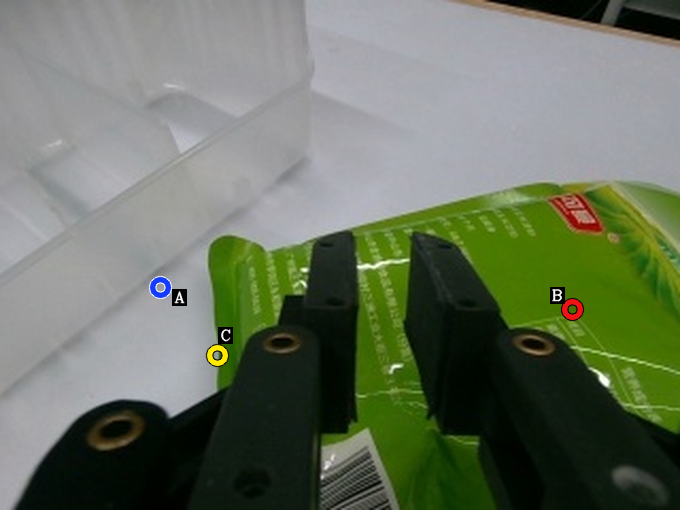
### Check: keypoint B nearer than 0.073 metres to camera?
Nope.

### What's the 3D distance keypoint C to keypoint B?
Approximately 0.131 metres.

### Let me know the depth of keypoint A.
Approximately 0.202 metres.

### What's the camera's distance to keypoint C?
Approximately 0.180 metres.

